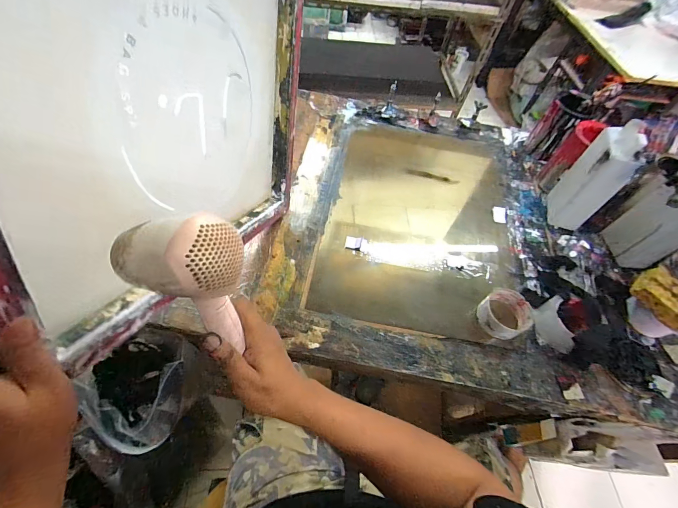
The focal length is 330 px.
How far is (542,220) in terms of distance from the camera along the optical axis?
75.0cm

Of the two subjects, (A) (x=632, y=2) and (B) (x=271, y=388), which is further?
(A) (x=632, y=2)

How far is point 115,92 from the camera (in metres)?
0.307

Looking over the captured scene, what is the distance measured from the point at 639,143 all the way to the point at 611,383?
0.419m

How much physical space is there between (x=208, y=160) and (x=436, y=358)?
1.578ft

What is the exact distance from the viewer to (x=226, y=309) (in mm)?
306

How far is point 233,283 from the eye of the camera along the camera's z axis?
0.877 feet

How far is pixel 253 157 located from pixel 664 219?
2.487ft

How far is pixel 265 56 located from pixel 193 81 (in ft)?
0.580

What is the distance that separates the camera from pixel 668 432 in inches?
21.90

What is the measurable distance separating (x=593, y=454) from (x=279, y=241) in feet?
2.320

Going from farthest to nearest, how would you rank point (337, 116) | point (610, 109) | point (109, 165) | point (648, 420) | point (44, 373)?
point (610, 109) → point (337, 116) → point (648, 420) → point (109, 165) → point (44, 373)

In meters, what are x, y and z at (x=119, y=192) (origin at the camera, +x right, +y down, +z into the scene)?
(-0.233, -0.065, 0.346)

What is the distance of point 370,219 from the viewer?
2.346 feet

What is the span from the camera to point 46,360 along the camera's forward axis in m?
0.263

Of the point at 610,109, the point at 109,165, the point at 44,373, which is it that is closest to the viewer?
the point at 44,373

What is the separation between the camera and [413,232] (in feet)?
2.330

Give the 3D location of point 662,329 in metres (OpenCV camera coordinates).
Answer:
(0.582, 0.137, 0.586)

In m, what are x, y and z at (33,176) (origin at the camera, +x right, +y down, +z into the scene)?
(-0.266, -0.067, 0.283)

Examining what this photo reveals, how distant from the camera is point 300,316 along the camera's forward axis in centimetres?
58.0

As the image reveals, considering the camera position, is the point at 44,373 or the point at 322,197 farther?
the point at 322,197

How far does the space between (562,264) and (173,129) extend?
2.437 ft

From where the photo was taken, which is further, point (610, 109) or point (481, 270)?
point (610, 109)
